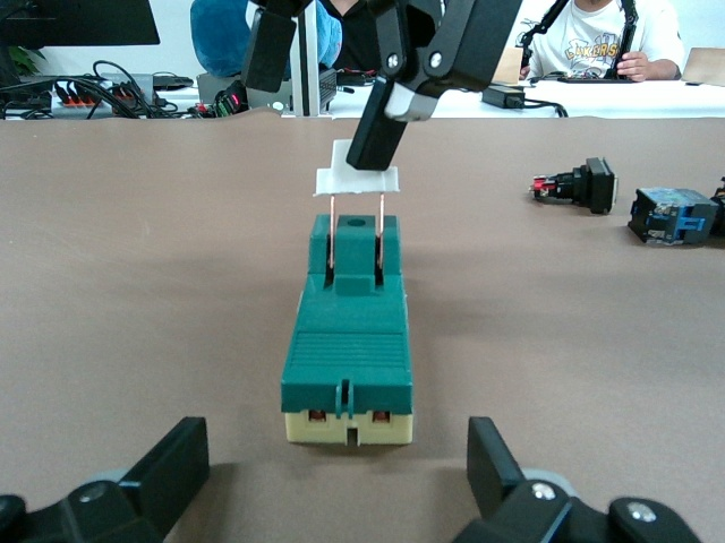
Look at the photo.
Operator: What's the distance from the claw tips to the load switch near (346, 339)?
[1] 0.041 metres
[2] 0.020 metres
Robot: 1
